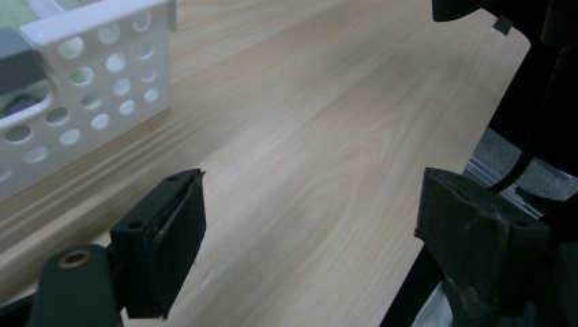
Question: quick q: the spot at (145, 128) under 10 cm from the cam? Reply YES or NO.
Answer: NO

Question: what is distance of the spot at (370, 44) to the camera
[centimetres]
Answer: 28.8

Question: Would you say the spot at (251, 289) is behind the spot at (385, 169), depth-wise, from the camera's view? Reply YES or NO.
Answer: NO

Question: Which one is closer to the lens, the spot at (490, 138) or the spot at (539, 239), in this image?
Answer: spot at (539, 239)

Question: What depth does the camera see the spot at (366, 37) at, in centimetres?
Answer: 29.3

